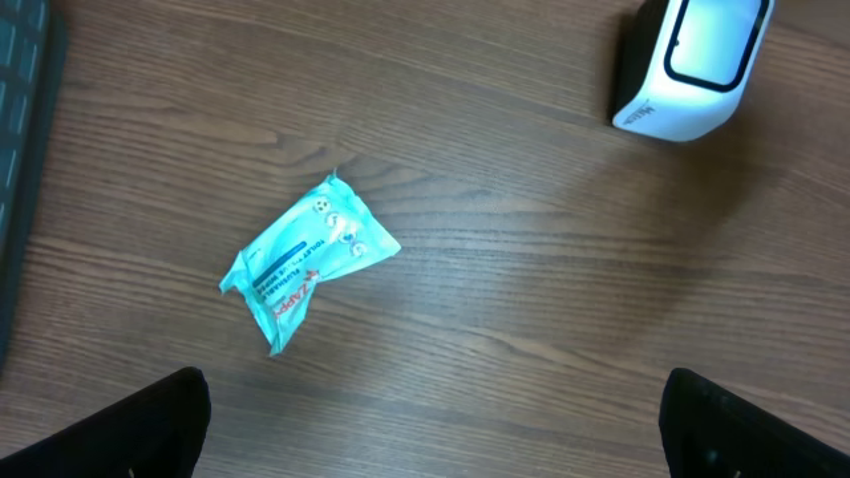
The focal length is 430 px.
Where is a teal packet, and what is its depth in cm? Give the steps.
Pixel: (326, 239)
Opposite edges: (250, 309), (368, 209)
Apparent span = √((368 - 250)² + (309 - 209)²) = 155 px
Actual span ≈ 11.8 cm
Distance from the camera = focal length · actual span / apparent span = 430 · 11.8 / 155 = 32.7 cm
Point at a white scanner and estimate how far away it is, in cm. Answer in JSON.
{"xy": [692, 41], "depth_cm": 34.2}
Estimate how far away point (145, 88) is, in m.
0.341
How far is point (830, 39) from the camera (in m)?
0.462
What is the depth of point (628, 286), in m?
0.397
